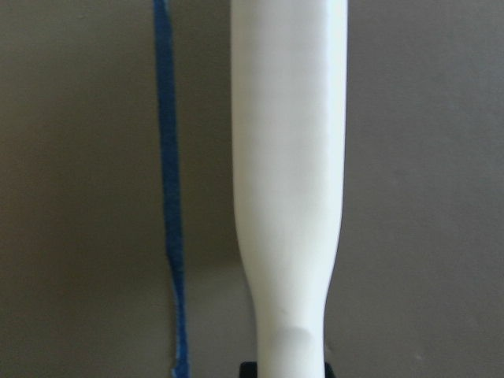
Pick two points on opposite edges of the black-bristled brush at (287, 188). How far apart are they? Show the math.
True size ≈ 3.2 cm
Opposite edges: (233, 188), (342, 188)
Apparent size = 342 - 233 = 109 px
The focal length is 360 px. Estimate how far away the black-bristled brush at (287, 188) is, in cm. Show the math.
Depth = focal length × true size / apparent size = 360 × 3.2 / 109 = 10.6 cm
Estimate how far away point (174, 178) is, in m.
0.196
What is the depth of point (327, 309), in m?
0.187
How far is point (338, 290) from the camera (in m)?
0.186
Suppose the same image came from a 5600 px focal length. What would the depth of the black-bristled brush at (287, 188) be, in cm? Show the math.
Depth = focal length × true size / apparent size = 5600 × 3.2 / 109 = 164.4 cm
